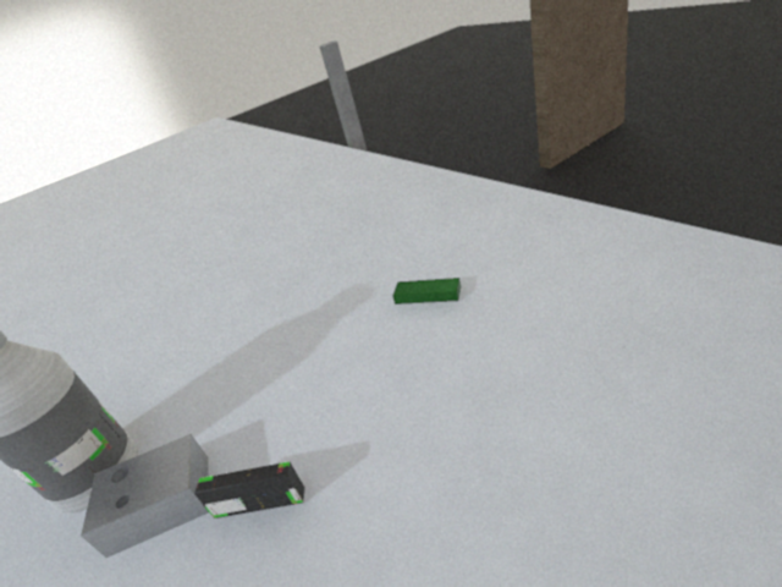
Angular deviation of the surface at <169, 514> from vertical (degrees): 0 deg
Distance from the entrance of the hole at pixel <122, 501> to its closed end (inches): 0.2 inches
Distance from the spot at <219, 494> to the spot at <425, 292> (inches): 8.5 inches
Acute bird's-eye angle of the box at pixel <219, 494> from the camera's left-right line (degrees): 2 deg
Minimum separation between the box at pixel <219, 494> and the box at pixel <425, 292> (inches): 7.0 inches
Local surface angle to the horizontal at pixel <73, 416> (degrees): 90 deg
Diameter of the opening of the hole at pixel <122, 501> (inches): 0.3 inches
